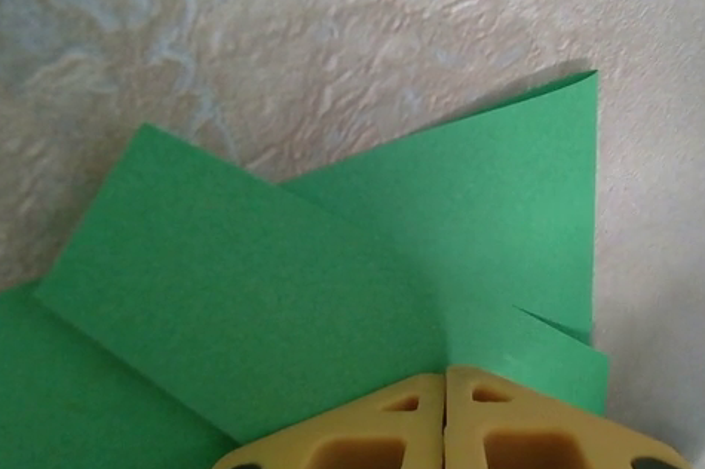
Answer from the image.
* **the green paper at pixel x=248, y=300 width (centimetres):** 3
